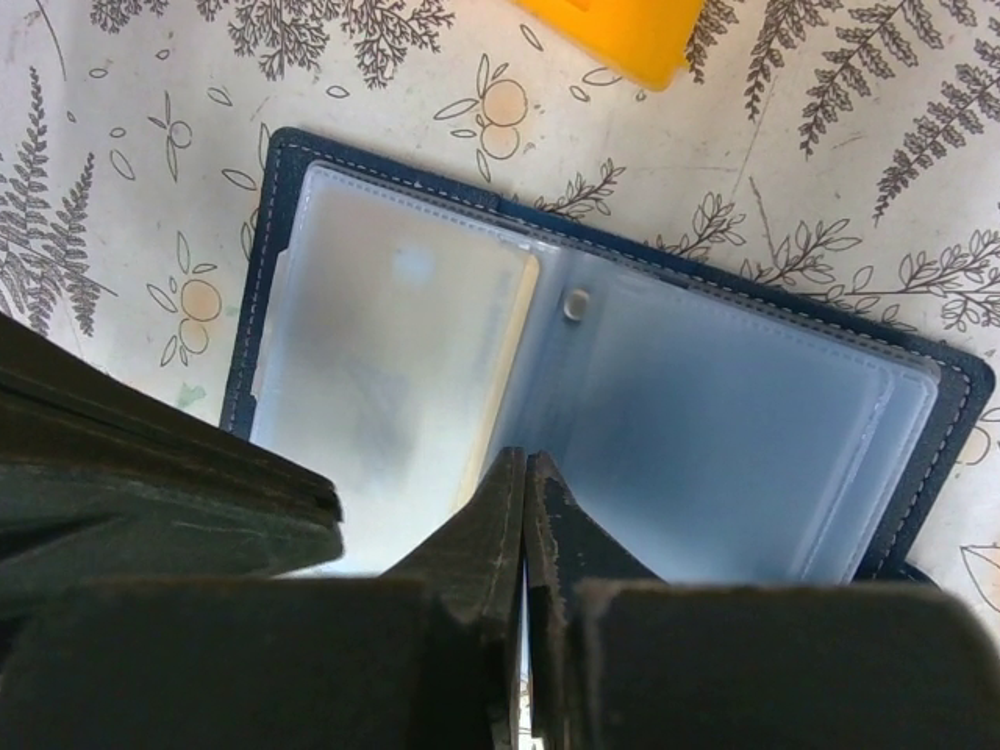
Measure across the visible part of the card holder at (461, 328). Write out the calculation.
Physical size ≈ 15.9 cm
Edge pixels: (240, 325), (907, 548)
Size in pixels = sqrt((907 - 240)^2 + (548 - 325)^2) = 703 px
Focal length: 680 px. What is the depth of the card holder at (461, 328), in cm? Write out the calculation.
Distance from the camera = focal length * physical size / size in pixels = 680 * 15.9 / 703 = 15.4 cm
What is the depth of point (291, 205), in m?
0.159
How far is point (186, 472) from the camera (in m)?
0.108
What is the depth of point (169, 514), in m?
0.108
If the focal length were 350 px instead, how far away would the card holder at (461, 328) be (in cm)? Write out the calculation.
Distance from the camera = focal length * physical size / size in pixels = 350 * 15.9 / 703 = 7.9 cm
